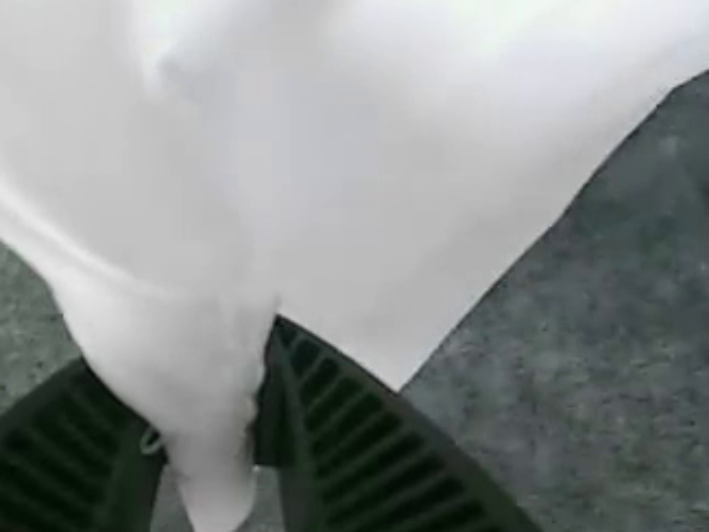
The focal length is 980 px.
- camera to pixel [103, 498] distance pls
- 9.9 cm
- How far away from the viewer does pixel [254, 408] sit?
- 12.3 cm
- In this image, which is closer: pixel [374, 517] or pixel [278, 134]?
- pixel [374, 517]
- In this image, is pixel [358, 29] over 6 cm away from the camera? Answer yes or no.
- yes
- what depth is pixel [537, 432] at
- 19.8 cm
- Estimate depth: pixel [502, 254].
- 17.1 cm
